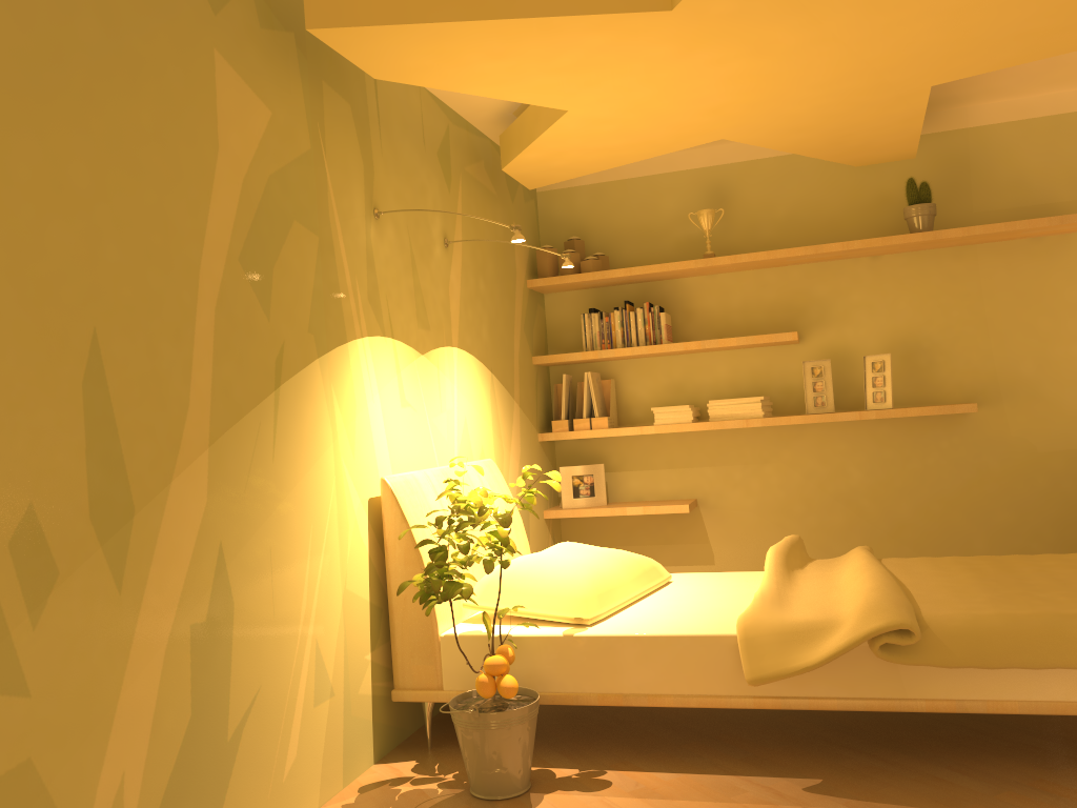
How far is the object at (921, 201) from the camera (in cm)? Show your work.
Endpoints: (910, 177), (910, 233)
Actual span ~ 26.6 cm
Apparent span = 233 - 177 = 56 px
Focal length ~ 930 px
Depth = focal length * actual span / apparent span = 930 * 26.6 / 56 = 441.8 cm
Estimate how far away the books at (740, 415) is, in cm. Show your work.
Endpoints: (709, 418), (772, 414)
Actual span ~ 31.7 cm
Apparent span = sqrt((772 - 709)**2 + (418 - 414)**2) = 63 px
Depth = focal length * actual span / apparent span = 930 * 31.7 / 63 = 468.0 cm
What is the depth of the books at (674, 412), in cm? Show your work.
Endpoints: (653, 412), (700, 412)
Actual span ~ 24.0 cm
Apparent span = 700 - 653 = 47 px
Depth = focal length * actual span / apparent span = 930 * 24.0 / 47 = 474.9 cm
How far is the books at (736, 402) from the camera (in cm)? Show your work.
Endpoints: (707, 406), (772, 401)
Actual span ~ 32.4 cm
Apparent span = sqrt((772 - 707)**2 + (406 - 401)**2) = 65 px
Depth = focal length * actual span / apparent span = 930 * 32.4 / 65 = 463.6 cm
